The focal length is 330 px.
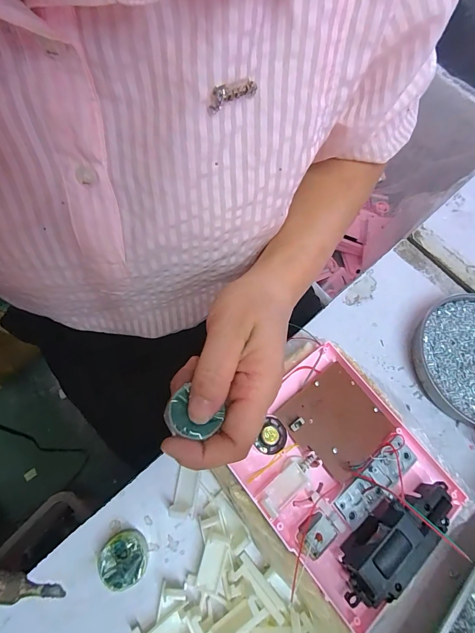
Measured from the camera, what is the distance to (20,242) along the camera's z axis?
199 millimetres

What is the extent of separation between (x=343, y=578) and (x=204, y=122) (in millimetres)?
313

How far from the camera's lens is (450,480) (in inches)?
10.35

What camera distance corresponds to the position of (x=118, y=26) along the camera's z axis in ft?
0.462

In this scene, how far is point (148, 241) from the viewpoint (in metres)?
0.214

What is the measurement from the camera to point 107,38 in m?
0.145

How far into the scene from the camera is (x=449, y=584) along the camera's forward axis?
0.269 metres

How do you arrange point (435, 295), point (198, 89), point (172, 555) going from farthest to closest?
point (435, 295) > point (172, 555) > point (198, 89)

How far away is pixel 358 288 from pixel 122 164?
0.275 m

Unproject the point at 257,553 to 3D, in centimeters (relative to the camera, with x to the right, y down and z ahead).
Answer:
(1.6, 18.6, 26.4)

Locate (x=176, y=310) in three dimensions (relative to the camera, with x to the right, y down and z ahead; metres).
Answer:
(-0.057, -0.006, 0.314)

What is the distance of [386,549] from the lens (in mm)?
218

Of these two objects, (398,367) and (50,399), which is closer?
(398,367)

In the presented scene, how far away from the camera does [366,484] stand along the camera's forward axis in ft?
0.841

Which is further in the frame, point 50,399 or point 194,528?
point 50,399

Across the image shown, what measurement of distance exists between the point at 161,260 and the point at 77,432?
86.5 centimetres

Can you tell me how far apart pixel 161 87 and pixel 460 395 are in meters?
0.349

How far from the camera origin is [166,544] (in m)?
0.264

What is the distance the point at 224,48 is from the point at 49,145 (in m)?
0.102

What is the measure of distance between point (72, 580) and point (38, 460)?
770 mm

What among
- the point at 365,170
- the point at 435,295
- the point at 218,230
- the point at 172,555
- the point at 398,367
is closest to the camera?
the point at 218,230

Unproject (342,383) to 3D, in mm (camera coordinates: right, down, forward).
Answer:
(91, 58, 289)

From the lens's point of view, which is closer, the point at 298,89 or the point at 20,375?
the point at 298,89
